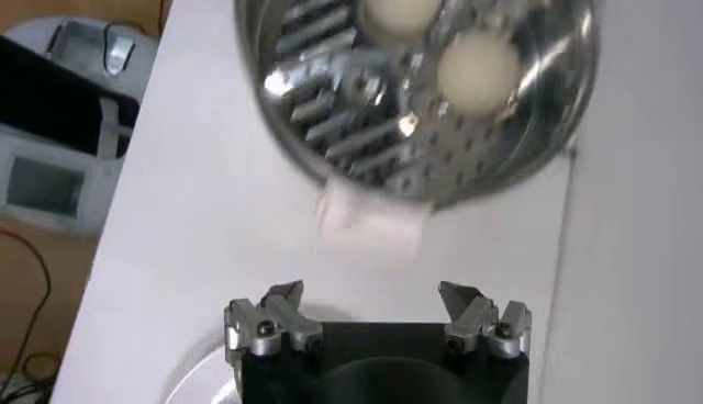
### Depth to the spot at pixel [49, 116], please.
I'd say 79.2 centimetres.

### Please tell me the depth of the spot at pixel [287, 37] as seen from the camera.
34.0 centimetres.

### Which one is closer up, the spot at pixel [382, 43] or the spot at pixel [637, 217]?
The spot at pixel [382, 43], I think.

